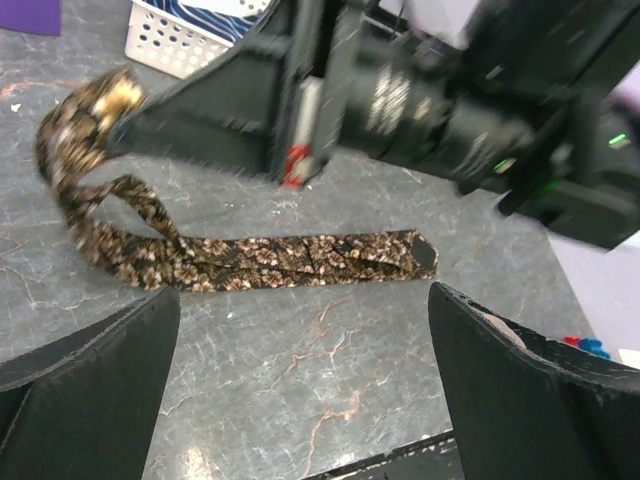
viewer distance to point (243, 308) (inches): 17.4
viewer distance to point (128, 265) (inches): 15.2
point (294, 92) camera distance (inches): 7.4
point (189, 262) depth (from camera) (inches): 16.6
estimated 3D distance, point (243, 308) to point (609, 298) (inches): 28.9
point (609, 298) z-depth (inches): 32.5
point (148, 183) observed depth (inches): 17.5
